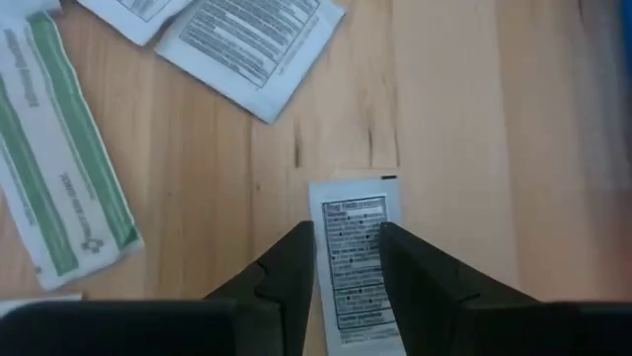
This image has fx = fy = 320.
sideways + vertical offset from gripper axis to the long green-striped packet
Left by 87 millimeters, up by 10 millimeters
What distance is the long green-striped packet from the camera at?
100 millimeters
